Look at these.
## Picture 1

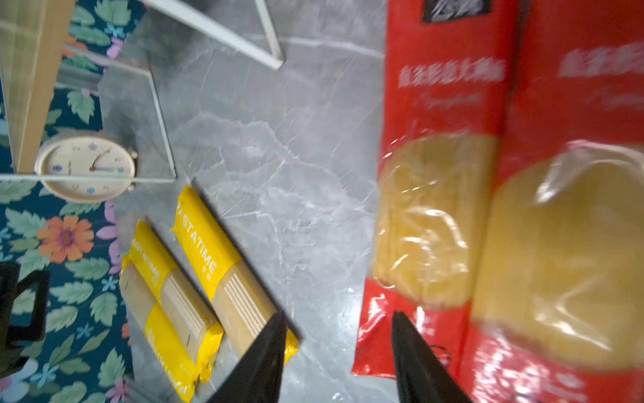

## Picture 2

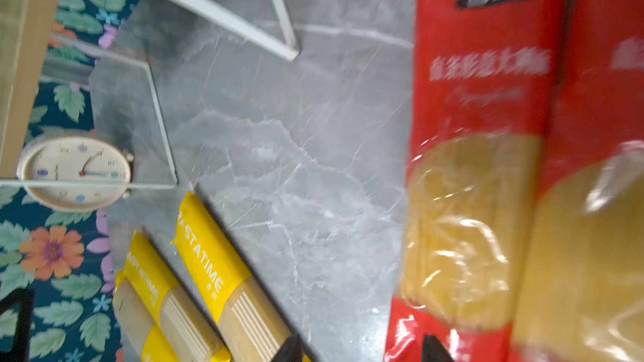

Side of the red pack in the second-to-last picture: right.
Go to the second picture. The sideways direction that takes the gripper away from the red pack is left.
